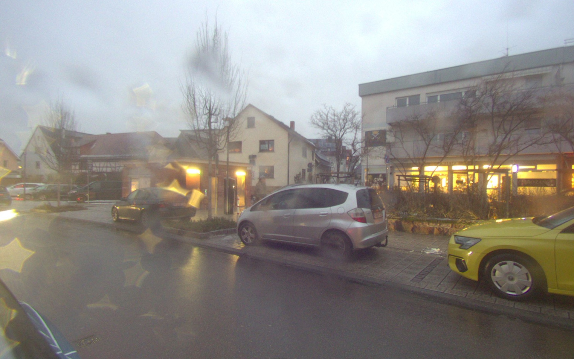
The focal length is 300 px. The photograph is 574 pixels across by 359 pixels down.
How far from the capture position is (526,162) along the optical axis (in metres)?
20.1

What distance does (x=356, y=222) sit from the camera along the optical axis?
5.70 m

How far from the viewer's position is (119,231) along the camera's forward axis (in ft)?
33.7

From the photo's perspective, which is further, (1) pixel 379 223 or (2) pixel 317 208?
(2) pixel 317 208

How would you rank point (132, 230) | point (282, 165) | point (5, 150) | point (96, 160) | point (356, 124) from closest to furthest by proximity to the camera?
point (132, 230)
point (356, 124)
point (282, 165)
point (96, 160)
point (5, 150)

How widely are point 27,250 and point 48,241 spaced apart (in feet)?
4.15

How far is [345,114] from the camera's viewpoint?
1244cm

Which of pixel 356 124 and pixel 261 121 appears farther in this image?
pixel 261 121

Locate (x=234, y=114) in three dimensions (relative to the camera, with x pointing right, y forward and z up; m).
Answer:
(-1.62, 9.98, 2.08)

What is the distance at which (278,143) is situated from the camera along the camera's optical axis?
30.7 meters

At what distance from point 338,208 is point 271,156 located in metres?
25.4

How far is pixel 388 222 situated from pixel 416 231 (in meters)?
2.91

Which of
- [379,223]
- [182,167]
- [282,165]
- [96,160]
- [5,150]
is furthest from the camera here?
[5,150]

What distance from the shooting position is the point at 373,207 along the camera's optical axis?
5.86 metres

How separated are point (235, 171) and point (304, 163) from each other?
17.8 metres

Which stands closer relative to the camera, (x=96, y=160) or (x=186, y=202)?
(x=186, y=202)

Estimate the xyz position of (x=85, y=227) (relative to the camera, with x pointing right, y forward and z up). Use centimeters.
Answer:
(-759, 1146, -184)

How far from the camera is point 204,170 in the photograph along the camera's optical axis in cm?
1813

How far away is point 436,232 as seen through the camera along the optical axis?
8.42 m

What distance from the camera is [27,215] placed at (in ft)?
53.5

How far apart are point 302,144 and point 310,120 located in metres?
24.5

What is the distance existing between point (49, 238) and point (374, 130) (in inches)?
935

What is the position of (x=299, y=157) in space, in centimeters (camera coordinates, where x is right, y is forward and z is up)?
(189, 3439, 239)
